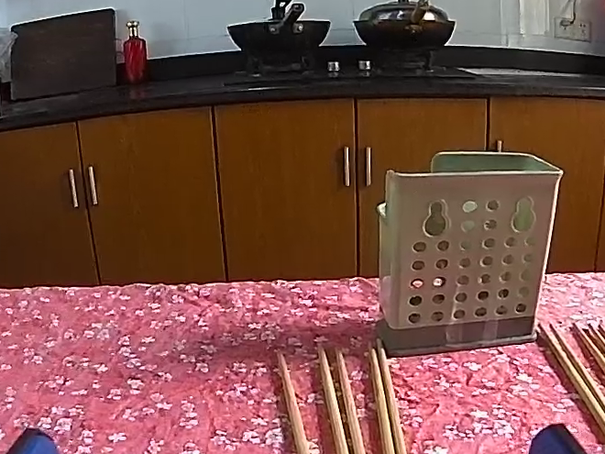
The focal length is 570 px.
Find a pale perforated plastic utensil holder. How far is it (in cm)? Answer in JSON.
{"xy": [470, 251], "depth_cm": 40.1}
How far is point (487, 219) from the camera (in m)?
0.39
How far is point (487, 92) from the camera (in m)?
1.46
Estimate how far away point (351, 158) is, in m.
1.52
